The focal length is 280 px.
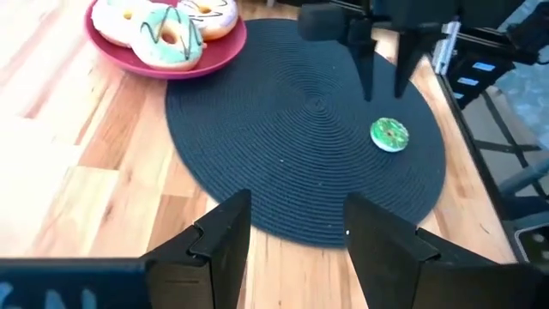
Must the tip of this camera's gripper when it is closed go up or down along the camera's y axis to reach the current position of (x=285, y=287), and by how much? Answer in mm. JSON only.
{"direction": "down", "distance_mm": 97}

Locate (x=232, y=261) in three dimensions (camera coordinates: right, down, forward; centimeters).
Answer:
(-1.2, 2.8, 7.4)

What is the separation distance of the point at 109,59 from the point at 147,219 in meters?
0.215

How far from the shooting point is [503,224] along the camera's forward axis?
343 mm

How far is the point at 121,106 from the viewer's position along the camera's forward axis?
306mm

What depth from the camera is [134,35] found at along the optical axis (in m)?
0.309

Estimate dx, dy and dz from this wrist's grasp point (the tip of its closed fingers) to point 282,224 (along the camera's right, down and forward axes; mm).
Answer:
(-4, 48, 167)

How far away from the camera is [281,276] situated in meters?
0.251

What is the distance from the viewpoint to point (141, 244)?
0.238 meters

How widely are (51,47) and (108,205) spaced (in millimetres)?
224

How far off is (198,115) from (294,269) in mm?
198

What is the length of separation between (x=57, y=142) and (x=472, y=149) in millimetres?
526

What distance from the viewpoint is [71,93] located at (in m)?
0.300

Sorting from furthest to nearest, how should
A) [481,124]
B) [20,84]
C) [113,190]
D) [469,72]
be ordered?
[481,124] > [469,72] > [20,84] > [113,190]

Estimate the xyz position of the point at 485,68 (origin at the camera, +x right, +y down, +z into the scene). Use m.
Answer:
(0.467, -0.198, 0.612)

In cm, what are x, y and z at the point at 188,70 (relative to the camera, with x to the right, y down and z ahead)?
(-10.8, -10.6, 33.9)

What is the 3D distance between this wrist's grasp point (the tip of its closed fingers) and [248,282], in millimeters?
164

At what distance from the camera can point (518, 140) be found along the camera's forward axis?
6.479 ft

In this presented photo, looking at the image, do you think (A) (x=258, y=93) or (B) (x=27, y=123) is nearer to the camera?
(B) (x=27, y=123)

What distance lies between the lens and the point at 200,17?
0.362 metres

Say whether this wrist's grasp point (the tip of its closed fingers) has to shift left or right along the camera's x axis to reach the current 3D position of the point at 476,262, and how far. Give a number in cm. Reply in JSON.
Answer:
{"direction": "right", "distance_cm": 3.2}

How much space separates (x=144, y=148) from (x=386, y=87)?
35.8 centimetres

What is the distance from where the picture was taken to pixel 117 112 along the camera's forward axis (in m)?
0.301

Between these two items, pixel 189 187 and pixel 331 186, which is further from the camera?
pixel 331 186

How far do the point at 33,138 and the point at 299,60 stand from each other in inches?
13.30

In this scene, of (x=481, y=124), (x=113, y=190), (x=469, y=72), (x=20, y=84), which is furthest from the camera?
(x=481, y=124)

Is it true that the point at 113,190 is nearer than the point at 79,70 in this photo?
Yes
